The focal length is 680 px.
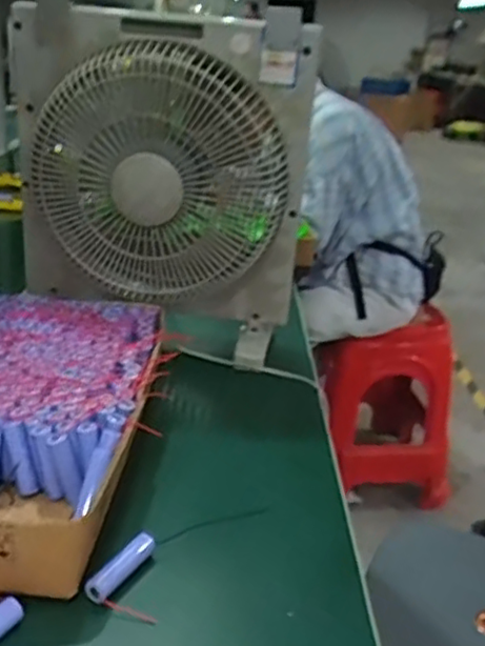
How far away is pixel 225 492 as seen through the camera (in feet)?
2.109

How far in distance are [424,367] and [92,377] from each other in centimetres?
131.0

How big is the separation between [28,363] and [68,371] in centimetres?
4.7

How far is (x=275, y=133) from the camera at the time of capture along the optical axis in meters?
0.824

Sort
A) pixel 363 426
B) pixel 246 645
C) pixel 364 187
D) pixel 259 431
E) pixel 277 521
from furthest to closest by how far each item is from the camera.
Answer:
pixel 363 426 > pixel 364 187 > pixel 259 431 > pixel 277 521 > pixel 246 645

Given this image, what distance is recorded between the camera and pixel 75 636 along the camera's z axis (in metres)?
0.483

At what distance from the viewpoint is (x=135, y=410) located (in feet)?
2.076

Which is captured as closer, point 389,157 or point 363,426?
point 389,157

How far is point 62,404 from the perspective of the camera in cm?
63.2

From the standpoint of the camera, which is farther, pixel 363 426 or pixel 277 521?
pixel 363 426

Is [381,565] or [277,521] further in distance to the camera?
[381,565]

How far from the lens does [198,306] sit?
3.149ft

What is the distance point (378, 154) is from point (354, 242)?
21.4 cm

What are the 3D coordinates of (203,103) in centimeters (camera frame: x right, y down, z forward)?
(-4.5, -25.2, 77.5)

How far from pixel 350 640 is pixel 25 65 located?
2.308 ft

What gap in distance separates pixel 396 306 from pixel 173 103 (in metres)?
1.058

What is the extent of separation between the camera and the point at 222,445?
699 mm

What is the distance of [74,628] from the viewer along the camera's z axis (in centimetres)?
48.9

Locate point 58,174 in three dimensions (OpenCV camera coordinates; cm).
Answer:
(-22.8, -18.5, 83.2)

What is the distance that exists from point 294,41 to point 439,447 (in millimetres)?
1367

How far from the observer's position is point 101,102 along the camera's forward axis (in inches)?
30.98

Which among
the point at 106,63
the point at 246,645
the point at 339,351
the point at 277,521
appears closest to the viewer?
the point at 246,645

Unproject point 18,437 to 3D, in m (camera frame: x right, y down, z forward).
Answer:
(-0.197, 0.100, 0.596)
